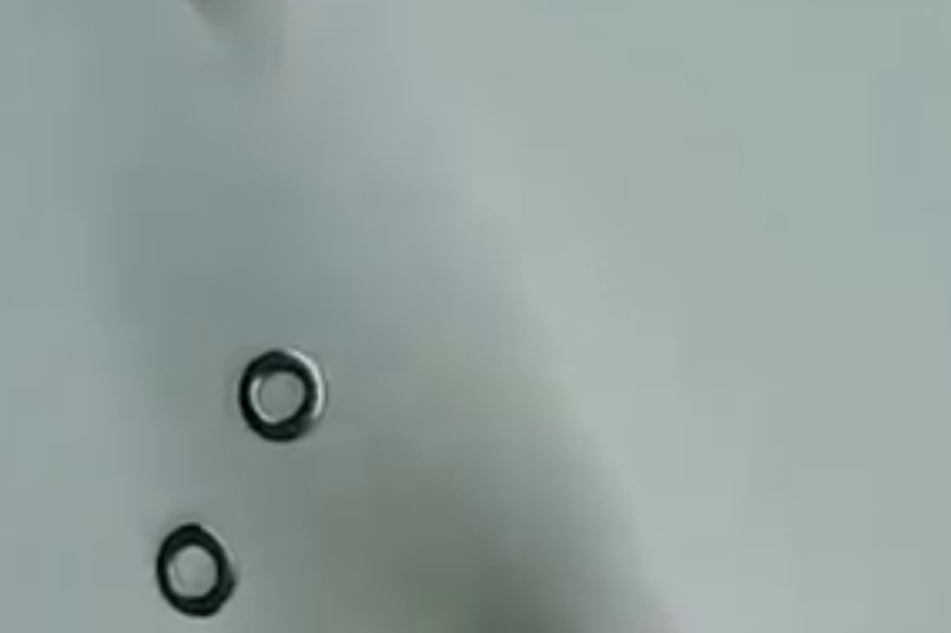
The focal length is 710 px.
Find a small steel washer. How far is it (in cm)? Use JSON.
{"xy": [286, 363], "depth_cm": 14.3}
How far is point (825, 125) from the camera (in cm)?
15.6
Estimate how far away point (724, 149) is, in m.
0.15
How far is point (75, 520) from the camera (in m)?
0.14
